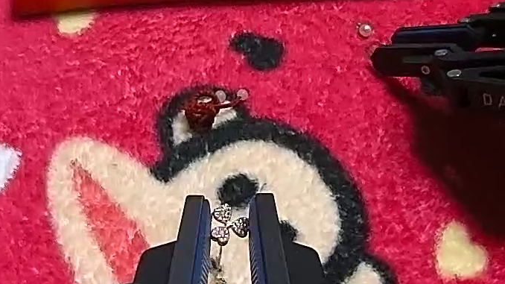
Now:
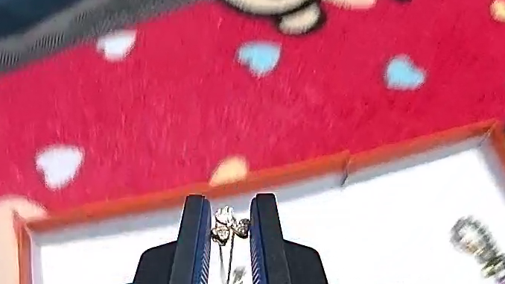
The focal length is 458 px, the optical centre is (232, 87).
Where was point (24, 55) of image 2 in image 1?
out of view
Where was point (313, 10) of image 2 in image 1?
out of view
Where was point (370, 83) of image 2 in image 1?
out of view
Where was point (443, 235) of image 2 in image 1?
out of view
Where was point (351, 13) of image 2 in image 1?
out of view
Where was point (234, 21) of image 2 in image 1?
out of view
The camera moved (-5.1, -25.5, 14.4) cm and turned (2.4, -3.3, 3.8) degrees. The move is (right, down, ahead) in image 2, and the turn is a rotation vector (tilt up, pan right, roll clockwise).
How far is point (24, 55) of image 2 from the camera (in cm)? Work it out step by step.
Match in image 1: out of view, so can't triangulate
Estimated depth ≈ 103.9 cm
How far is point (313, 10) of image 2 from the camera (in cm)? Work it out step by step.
Match in image 1: out of view, so can't triangulate
Estimated depth ≈ 38.6 cm
